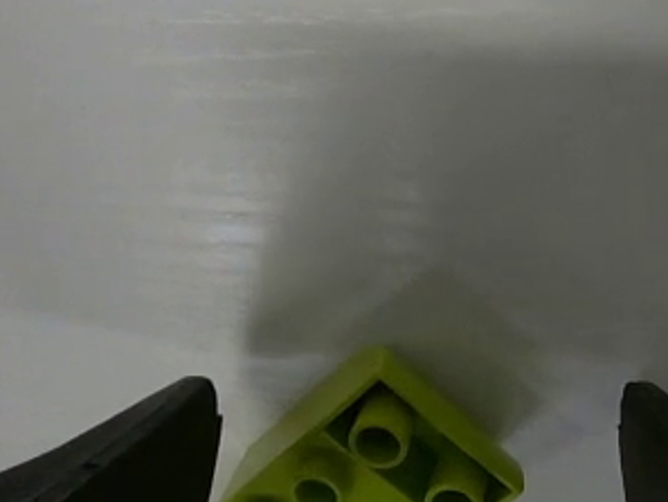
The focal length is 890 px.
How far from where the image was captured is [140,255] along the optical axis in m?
0.159

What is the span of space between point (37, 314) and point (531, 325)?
92 mm

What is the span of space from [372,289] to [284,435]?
3.0cm

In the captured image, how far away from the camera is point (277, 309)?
6.15 inches

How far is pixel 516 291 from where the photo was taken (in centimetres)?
14.2

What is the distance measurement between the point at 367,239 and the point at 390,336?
1.8 centimetres

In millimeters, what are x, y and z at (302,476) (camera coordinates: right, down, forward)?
(-5, 36, 143)

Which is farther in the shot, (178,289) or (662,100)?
(178,289)

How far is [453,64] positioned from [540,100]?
0.014 m

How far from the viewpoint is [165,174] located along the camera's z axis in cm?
15.0

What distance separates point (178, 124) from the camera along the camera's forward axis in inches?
5.73

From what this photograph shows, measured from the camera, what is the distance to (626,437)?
0.456 feet

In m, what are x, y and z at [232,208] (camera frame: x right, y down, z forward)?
(-0.016, -0.007, 0.150)

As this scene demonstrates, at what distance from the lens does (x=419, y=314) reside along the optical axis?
5.86 inches

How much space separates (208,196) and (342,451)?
0.047 metres

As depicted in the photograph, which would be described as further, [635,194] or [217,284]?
[217,284]

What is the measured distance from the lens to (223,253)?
6.07 inches

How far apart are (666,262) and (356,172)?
5.1 centimetres

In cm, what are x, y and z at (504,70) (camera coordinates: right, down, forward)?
(2.5, -2.6, 12.7)

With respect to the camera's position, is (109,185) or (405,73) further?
(109,185)

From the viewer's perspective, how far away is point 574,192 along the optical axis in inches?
5.19
